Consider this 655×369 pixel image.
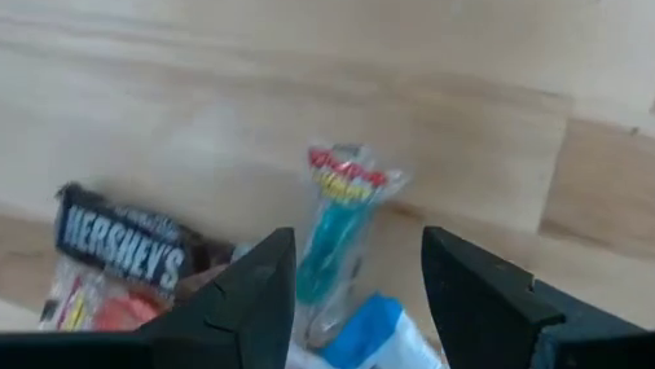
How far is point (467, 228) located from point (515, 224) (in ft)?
0.049

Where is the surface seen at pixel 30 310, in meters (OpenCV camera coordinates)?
(-0.132, 0.056, 0.185)

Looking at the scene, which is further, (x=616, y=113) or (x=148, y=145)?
(x=148, y=145)

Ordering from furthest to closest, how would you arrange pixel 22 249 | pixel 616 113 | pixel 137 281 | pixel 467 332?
pixel 22 249 → pixel 137 281 → pixel 616 113 → pixel 467 332

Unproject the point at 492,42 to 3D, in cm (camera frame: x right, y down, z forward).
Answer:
(5.3, -4.6, 13.4)

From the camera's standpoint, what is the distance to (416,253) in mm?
146

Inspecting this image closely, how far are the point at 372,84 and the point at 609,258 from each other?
0.308 feet

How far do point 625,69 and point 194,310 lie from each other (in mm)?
139

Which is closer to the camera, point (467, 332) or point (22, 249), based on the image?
point (467, 332)

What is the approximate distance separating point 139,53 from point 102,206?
0.061 m

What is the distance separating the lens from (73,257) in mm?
165

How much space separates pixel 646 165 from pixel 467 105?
0.056 metres

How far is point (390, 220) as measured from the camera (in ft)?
0.481

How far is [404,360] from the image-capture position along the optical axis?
0.423ft

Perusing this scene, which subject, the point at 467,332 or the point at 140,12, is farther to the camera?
the point at 140,12

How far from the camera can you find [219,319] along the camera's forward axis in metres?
0.062

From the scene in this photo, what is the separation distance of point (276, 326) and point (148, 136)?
11.3 cm

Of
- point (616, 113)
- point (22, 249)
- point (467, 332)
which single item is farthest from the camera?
point (22, 249)

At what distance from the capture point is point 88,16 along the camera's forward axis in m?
0.166

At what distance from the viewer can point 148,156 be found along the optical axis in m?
0.165

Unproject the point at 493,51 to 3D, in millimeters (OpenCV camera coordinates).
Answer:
(54, -43, 135)

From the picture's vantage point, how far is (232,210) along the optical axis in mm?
159

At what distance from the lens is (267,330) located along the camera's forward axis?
7.5 cm
